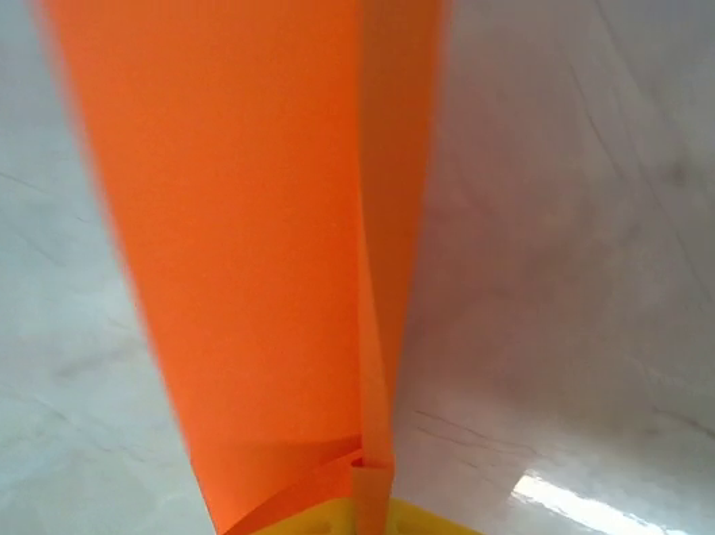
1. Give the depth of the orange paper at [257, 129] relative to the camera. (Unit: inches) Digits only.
5.4
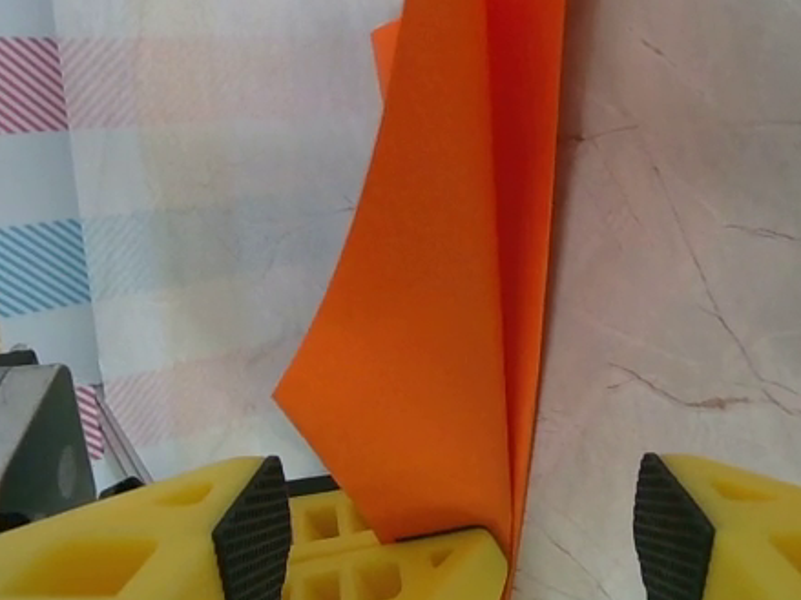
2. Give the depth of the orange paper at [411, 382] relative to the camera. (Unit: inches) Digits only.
5.7
